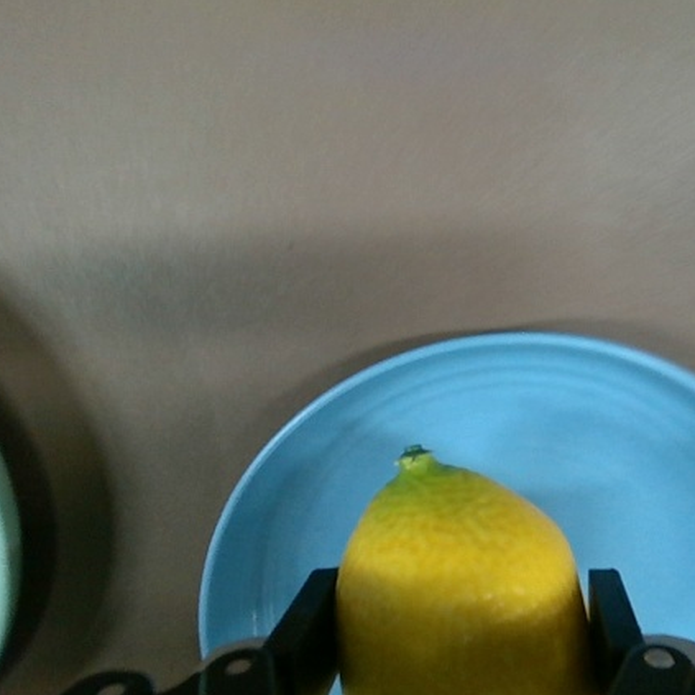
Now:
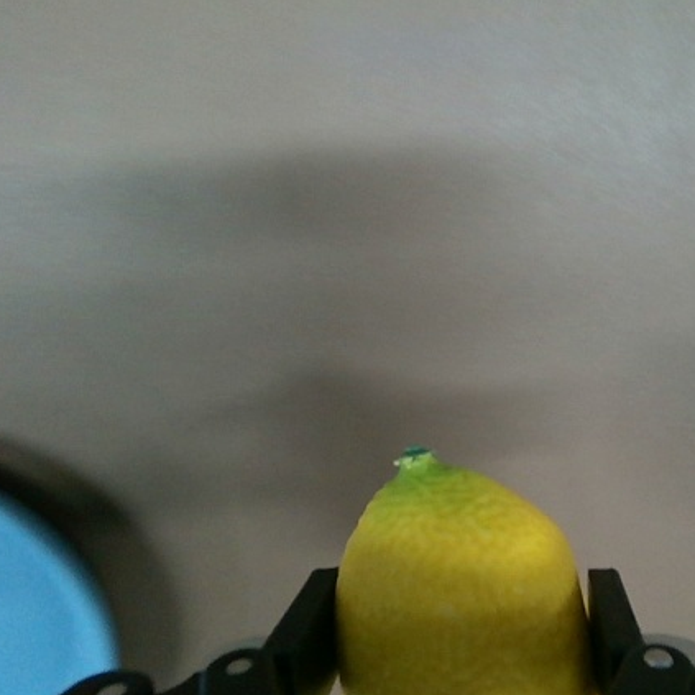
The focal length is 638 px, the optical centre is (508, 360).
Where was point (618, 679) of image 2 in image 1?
on the gripper
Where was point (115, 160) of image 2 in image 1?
out of view
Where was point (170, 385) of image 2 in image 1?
out of view
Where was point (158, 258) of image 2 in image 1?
out of view
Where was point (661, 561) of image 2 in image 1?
out of view
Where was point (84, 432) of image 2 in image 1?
out of view
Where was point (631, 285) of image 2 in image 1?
out of view
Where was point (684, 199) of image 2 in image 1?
out of view
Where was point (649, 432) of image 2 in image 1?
out of view
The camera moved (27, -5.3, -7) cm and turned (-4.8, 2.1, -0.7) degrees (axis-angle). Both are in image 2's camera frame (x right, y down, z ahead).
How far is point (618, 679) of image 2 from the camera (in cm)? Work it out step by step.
Match in image 1: it moves with the camera, so can't triangulate
Depth by eye ≈ 10.7 cm
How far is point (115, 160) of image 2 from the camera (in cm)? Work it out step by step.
Match in image 1: out of view, so can't triangulate
Depth by eye ≈ 24.4 cm
